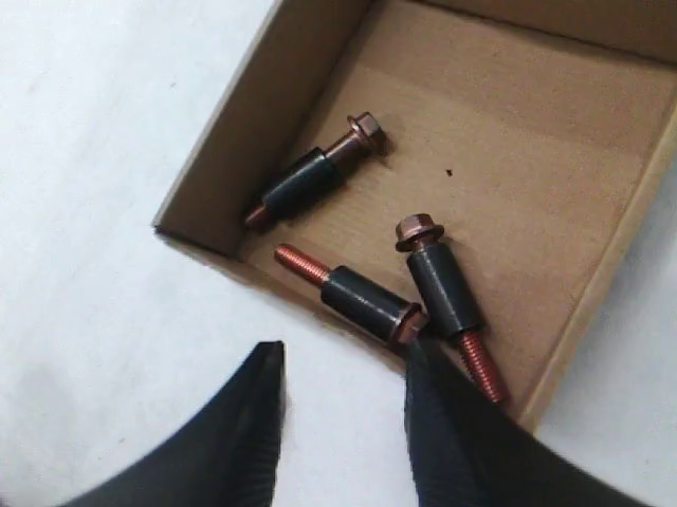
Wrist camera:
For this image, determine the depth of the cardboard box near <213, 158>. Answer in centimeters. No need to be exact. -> The cardboard box near <213, 158> sits about 20 cm away.
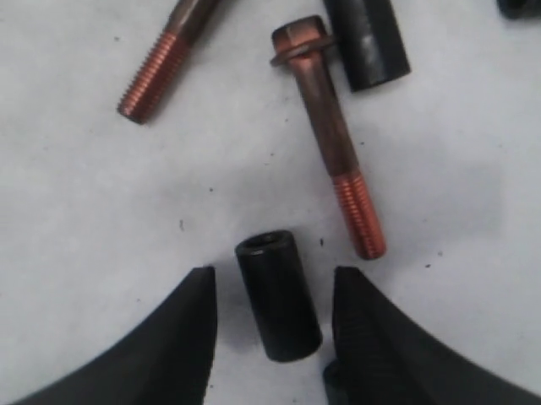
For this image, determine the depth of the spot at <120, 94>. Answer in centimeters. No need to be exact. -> The spot at <120, 94> sits about 12 cm away.
